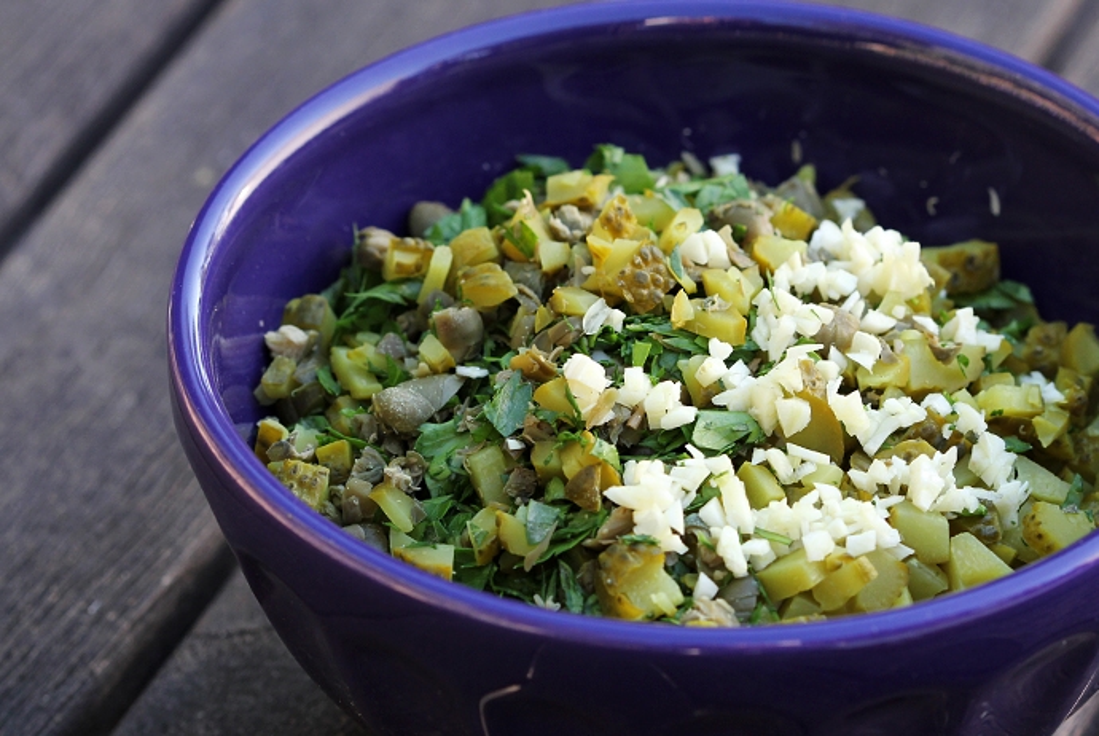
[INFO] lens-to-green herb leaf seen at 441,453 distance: 0.27 meters
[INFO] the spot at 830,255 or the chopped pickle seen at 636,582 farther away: the spot at 830,255
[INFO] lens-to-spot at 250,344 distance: 0.28 meters
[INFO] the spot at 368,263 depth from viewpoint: 0.30 meters
